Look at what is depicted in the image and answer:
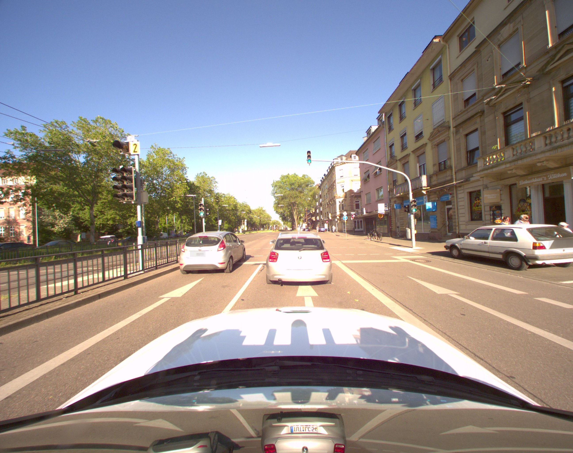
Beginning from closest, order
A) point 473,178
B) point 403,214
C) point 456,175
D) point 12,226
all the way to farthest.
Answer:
1. point 473,178
2. point 456,175
3. point 403,214
4. point 12,226

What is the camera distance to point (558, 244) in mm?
6404

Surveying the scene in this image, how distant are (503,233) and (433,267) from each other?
3800mm

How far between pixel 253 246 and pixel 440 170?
15534mm

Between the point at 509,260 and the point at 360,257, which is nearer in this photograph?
the point at 509,260

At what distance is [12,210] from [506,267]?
85380 millimetres

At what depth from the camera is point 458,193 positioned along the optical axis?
47.4 feet

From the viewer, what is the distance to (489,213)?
12183mm

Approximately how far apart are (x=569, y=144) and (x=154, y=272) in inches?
600

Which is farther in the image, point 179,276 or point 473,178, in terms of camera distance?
point 473,178

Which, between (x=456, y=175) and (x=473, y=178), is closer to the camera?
(x=473, y=178)

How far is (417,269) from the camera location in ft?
24.5

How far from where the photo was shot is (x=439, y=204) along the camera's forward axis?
1648cm

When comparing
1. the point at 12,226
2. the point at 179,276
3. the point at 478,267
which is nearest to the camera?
the point at 179,276

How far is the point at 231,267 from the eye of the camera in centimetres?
783

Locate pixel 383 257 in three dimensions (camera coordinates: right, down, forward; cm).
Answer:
(447, 153, 1030)

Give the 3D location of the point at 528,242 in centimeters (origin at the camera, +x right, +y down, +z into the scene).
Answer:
(727, 53, 656)

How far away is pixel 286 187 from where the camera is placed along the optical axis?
62.4 m

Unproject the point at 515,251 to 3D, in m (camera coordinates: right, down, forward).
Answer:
(7.16, 0.83, 6.81)

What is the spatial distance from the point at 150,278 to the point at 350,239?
20.4 metres

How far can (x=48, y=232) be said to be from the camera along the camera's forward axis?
38400mm

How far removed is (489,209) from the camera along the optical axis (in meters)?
12.3

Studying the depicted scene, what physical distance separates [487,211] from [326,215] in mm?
54027
